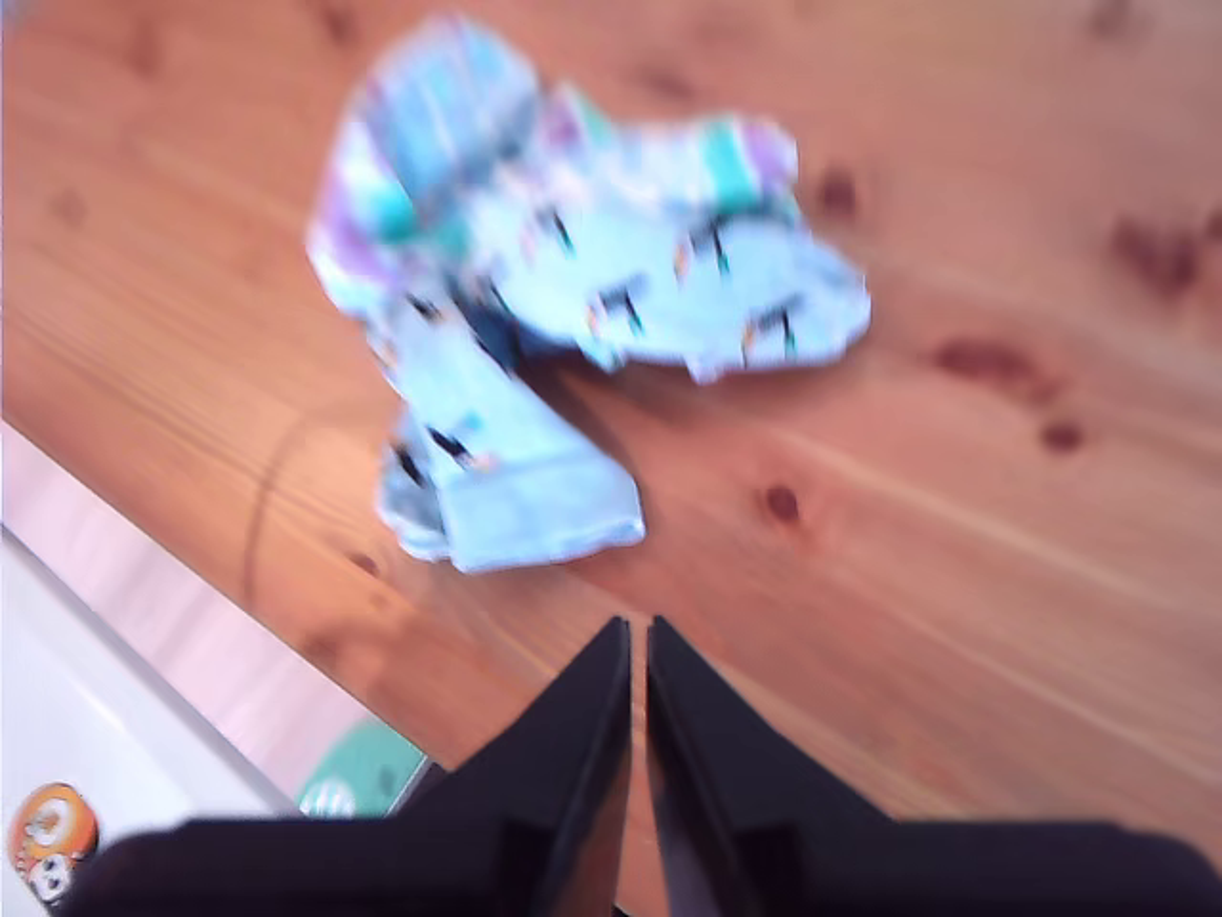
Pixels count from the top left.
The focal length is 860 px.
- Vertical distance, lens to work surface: 30.7 cm
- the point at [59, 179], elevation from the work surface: 0.0 cm
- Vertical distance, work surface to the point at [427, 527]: 1.6 cm
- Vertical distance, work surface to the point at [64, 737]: 1.7 cm
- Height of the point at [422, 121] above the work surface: 4.6 cm
